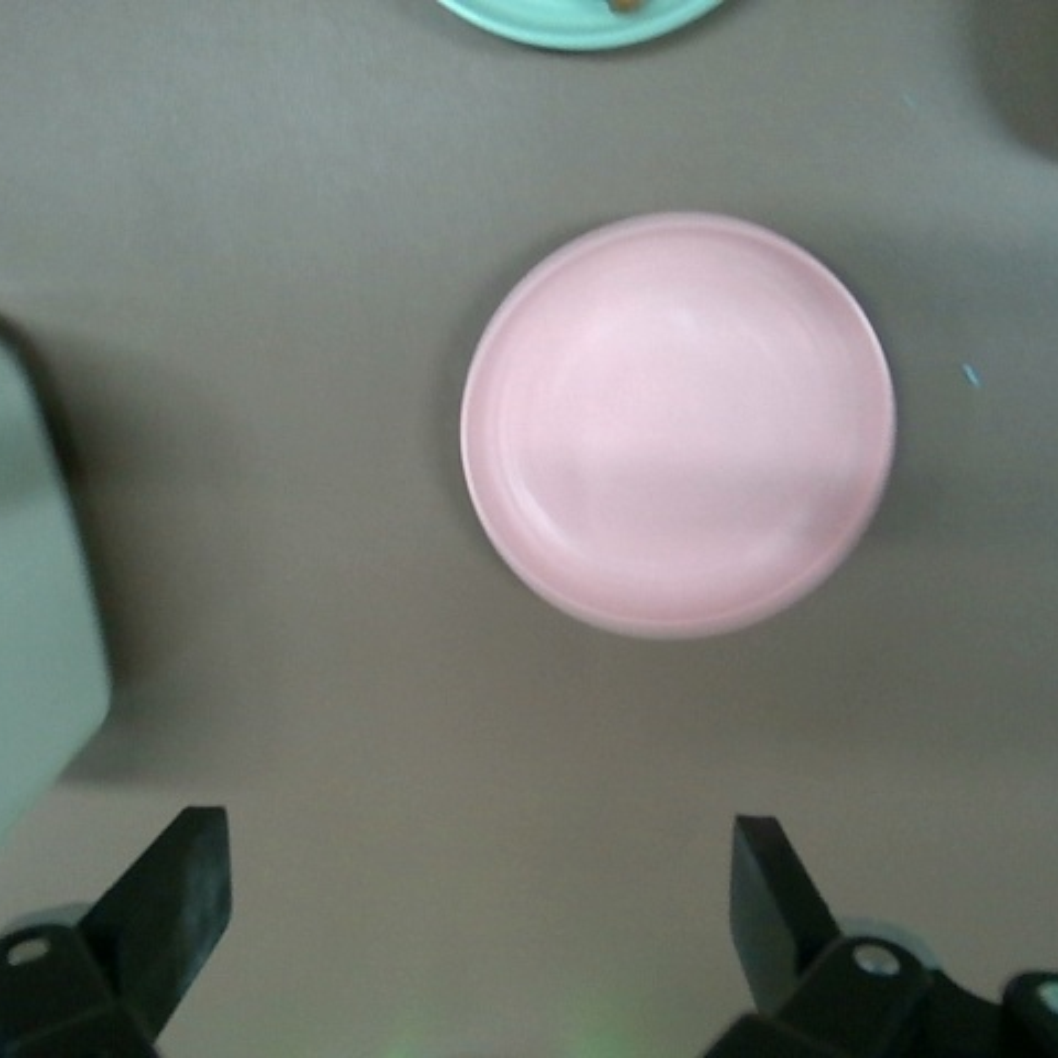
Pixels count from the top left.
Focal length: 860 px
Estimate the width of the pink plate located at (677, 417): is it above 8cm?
yes
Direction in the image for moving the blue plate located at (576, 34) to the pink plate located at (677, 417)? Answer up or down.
down
